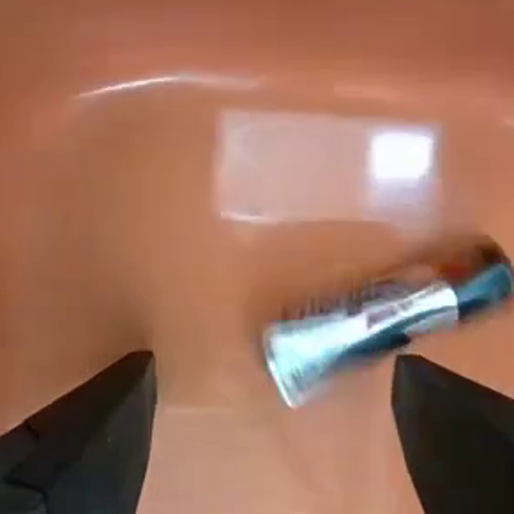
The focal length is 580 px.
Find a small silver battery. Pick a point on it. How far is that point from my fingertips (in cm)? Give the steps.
Where the fingertips would meet: pixel (277, 370), depth ≈ 10.9 cm
Small silver battery: pixel (359, 324), depth ≈ 12.3 cm
Ahead = object depth - fingertip depth = 12.3 - 10.9 = 1.4 cm
Right of the fingertips ≈ 1.9 cm
Down from the fingertips ≈ -0.7 cm
Distance = √(ahead² + right² + down²) = √(1.4² + 1.9² + (-0.7)²) = 2.5 cm
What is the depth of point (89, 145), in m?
0.12
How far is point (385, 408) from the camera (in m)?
0.13
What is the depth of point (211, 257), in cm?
12.6
